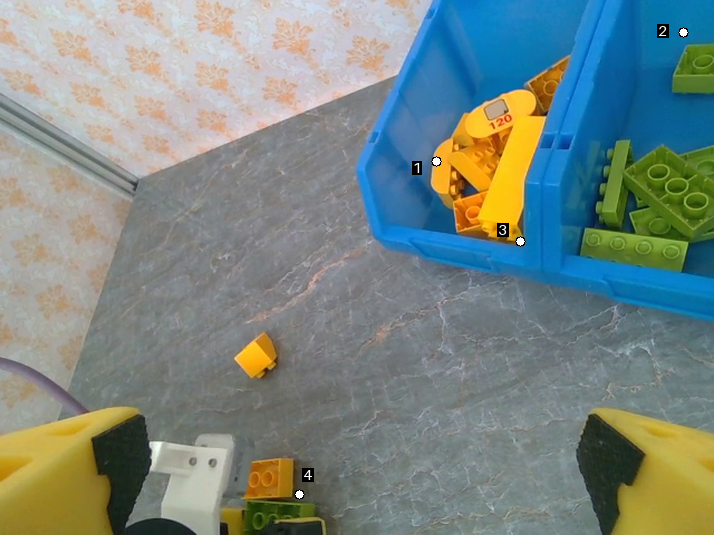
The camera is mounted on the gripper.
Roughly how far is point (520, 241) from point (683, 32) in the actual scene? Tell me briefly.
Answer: The Euclidean distance from point (520, 241) to point (683, 32) measures 8.5 inches.
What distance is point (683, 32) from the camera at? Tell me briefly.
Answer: The estimated depth of point (683, 32) from the camera is 13.6 inches.
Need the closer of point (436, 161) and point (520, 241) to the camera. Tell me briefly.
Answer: Of point (436, 161) and point (520, 241), the camera is closer to point (520, 241).
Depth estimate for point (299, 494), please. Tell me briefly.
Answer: The camera is separated from point (299, 494) by 15.5 inches.
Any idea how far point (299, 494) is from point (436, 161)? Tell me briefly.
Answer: The distance of point (299, 494) from point (436, 161) is about 13.2 inches.
